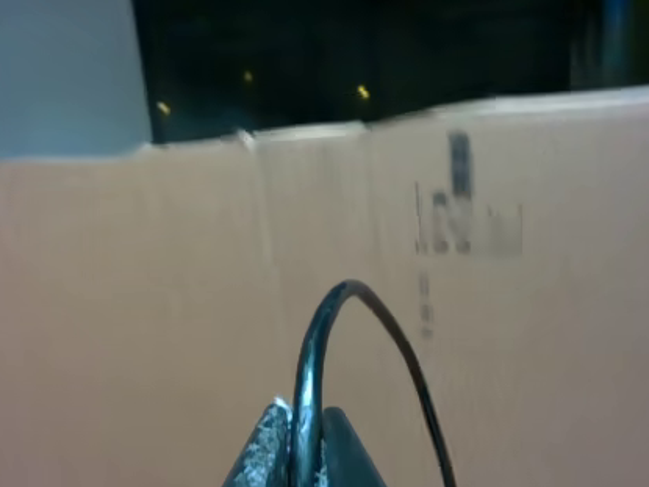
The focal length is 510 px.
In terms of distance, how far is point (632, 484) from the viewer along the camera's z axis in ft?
1.75

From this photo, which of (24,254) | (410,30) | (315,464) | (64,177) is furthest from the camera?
(410,30)

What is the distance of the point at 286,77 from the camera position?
87.70 inches

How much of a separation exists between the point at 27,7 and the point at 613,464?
122.32 inches

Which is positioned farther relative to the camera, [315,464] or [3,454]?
[3,454]

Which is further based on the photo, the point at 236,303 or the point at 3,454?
the point at 3,454

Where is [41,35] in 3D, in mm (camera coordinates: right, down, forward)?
(-1463, -1076, 2580)

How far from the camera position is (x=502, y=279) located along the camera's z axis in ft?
1.76

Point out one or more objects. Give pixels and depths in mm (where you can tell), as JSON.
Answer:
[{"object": "cardboard wall", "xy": [571, 375], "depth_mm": 531}, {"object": "black cable", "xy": [319, 329]}]

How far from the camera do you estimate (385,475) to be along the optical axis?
640 millimetres

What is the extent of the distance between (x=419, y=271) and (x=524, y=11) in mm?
1663

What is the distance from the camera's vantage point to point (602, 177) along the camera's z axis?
1.577ft

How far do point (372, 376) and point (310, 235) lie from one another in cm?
18.7

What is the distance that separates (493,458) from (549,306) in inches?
7.66

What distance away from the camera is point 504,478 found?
1.913 feet

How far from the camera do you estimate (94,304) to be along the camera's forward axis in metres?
0.76

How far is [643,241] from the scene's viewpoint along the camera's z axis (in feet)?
1.57

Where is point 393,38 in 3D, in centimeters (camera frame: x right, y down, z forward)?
(27.5, -82.0, 203.1)
